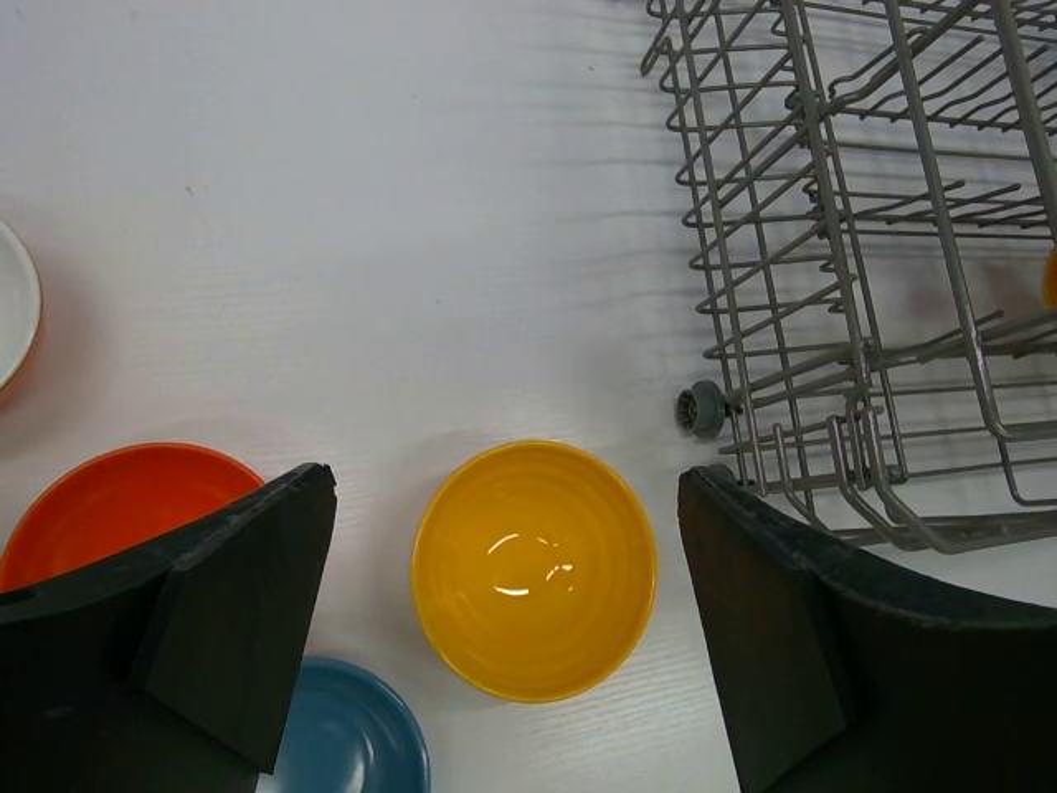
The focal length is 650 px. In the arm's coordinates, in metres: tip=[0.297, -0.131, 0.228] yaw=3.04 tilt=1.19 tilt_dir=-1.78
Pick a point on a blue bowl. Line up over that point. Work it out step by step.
Blue bowl: at (350, 736)
Spot straight below the gripper: (426, 537)
Error right in the picture ≈ -0.029 m
Error up in the picture ≈ -0.092 m
Picture right, in the arm's axes = (cos(yaw), sin(yaw)) = (cos(3.04), sin(3.04)) = (-0.995, 0.101)
Picture up, in the arm's axes = (-sin(yaw), cos(yaw)) = (-0.101, -0.995)
Move = error right × picture right + error up × picture up = -0.029 × (-0.995, 0.101) + (-0.092) × (-0.101, -0.995) = (0.038, 0.089) m
New position = tip + move = (0.297, -0.131) + (0.038, 0.089) = (0.335, -0.042) m
Length of the move = √(0.038² + 0.089²) = 0.097 m
Lined up to begin with (within 0.02 m)? 0.097 ≥ 0.02, so no
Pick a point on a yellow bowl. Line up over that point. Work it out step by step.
Yellow bowl: at (534, 560)
Spot straight below the gripper: (426, 537)
Error right in the picture ≈ 0.059 m
Error up in the picture ≈ -0.009 m
Picture right, in the arm's axes = (cos(yaw), sin(yaw)) = (cos(3.04), sin(3.04)) = (-0.995, 0.101)
Picture up, in the arm's axes = (-sin(yaw), cos(yaw)) = (-0.101, -0.995)
Move = error right × picture right + error up × picture up = 0.059 × (-0.995, 0.101) + (-0.009) × (-0.101, -0.995) = (-0.058, 0.015) m
New position = tip + move = (0.297, -0.131) + (-0.058, 0.015) = (0.239, -0.116) m
Length of the move = √((-0.058)² + 0.015²) = 0.060 m
Lined up to begin with (within 0.02 m)? 0.060 ≥ 0.02, so no
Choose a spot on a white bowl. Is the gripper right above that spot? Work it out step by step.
White bowl: at (20, 281)
Spot straight below the gripper: (426, 537)
Error right in the picture ≈ -0.190 m
Error up in the picture ≈ 0.110 m
Picture right, in the arm's axes = (cos(yaw), sin(yaw)) = (cos(3.04), sin(3.04)) = (-0.995, 0.101)
Picture up, in the arm's axes = (-sin(yaw), cos(yaw)) = (-0.101, -0.995)
Move = error right × picture right + error up × picture up = -0.190 × (-0.995, 0.101) + 0.110 × (-0.101, -0.995) = (0.178, -0.129) m
New position = tip + move = (0.297, -0.131) + (0.178, -0.129) = (0.475, -0.260) m
Length of the move = √(0.178² + (-0.129)²) = 0.220 m
Lined up (within 0.02 m)? 0.220 ≥ 0.02, so no
